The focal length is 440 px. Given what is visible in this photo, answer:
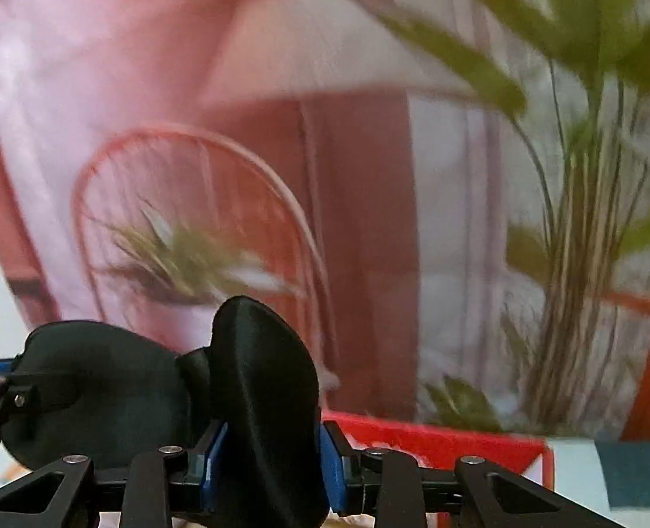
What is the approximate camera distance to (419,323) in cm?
52.4

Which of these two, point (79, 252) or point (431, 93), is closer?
point (431, 93)

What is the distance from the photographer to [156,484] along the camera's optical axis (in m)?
0.07

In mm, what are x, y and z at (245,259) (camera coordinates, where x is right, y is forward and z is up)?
(-104, 566, 7)

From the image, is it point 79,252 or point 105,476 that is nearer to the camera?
point 105,476

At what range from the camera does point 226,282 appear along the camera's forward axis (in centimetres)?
59.3

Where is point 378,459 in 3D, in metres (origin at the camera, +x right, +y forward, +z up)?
(0.013, 0.090, -0.043)

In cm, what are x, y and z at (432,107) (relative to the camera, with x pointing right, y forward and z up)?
(11.1, 41.4, 16.0)

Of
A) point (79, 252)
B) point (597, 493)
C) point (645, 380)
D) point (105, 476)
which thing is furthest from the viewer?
point (79, 252)

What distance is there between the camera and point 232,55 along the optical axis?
0.45 meters

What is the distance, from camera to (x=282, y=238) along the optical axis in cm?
53.6

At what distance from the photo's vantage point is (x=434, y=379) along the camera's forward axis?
0.55m

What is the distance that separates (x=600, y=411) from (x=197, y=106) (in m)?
0.64

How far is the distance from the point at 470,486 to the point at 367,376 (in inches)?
20.50

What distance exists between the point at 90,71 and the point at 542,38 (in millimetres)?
562

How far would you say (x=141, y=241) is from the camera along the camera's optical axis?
614 mm

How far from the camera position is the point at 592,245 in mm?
407

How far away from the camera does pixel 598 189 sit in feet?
1.25

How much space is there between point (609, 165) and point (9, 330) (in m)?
1.35

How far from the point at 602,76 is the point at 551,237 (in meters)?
0.18

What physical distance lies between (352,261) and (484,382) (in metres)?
0.23

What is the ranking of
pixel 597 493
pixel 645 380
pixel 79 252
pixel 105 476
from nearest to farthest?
pixel 105 476 < pixel 597 493 < pixel 645 380 < pixel 79 252

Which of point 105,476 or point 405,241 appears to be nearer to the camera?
point 105,476
